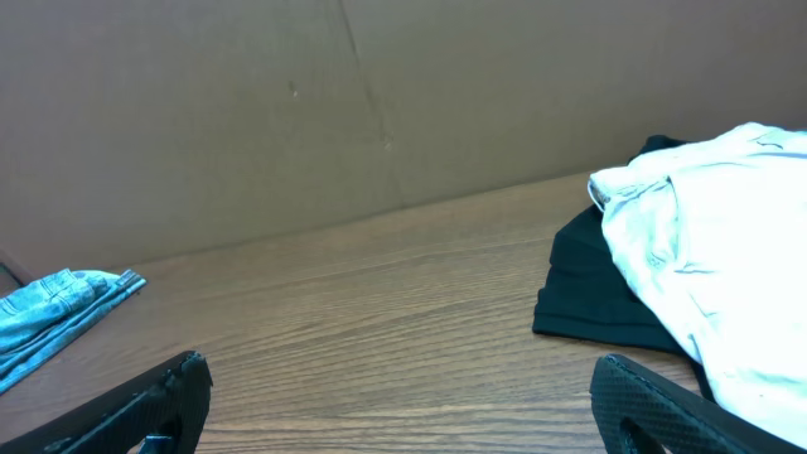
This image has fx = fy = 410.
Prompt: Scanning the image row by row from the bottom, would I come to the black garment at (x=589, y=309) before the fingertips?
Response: no

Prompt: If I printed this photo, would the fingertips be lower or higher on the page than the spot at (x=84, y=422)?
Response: higher

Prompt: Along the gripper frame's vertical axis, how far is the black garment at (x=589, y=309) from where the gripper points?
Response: 13.2 centimeters down

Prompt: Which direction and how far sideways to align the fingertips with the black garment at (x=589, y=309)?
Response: 15.5 centimeters right

